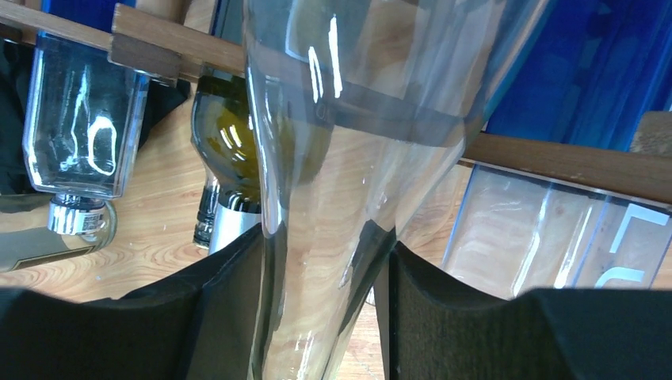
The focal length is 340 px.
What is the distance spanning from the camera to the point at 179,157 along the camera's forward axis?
0.406 meters

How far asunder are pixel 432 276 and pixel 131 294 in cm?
7.1

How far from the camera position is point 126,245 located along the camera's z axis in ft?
1.458

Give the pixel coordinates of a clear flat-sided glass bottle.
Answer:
(547,237)

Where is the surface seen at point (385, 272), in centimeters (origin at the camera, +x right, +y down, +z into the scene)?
(1.6, 2.6, 10.4)

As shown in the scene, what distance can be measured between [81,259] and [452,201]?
50.3cm

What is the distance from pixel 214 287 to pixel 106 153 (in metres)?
0.217

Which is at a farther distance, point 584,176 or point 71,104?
point 71,104

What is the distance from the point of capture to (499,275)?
0.497ft

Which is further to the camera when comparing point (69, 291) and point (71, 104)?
point (69, 291)

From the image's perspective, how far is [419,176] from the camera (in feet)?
0.351

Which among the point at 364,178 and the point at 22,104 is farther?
the point at 22,104

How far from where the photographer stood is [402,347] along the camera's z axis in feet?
0.257

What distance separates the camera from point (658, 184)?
0.217 ft

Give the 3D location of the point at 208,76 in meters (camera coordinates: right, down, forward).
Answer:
(-0.063, -0.056, 0.171)

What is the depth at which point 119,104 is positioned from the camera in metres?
0.241

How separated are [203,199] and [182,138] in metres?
0.150

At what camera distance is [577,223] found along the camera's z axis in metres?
0.124
